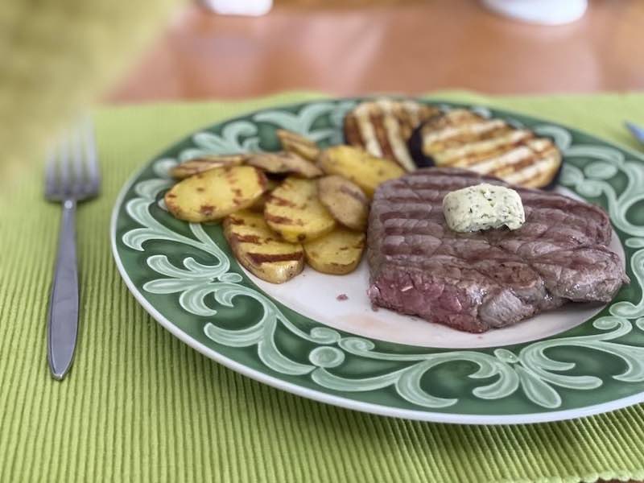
Find the bigger object: the grilled eggplant slice at column 486, row 149 or the grilled potato slice at column 216, row 193. The grilled eggplant slice
Which is closest to the camera between the grilled eggplant slice at column 486, row 149 and the grilled steak at column 485, row 257? The grilled steak
Which is bigger in real life, the grilled steak at column 485, row 257 or the herb butter pat? The grilled steak
How far does the camera sit from the grilled potato slice at column 216, row 193? 56.1 centimeters
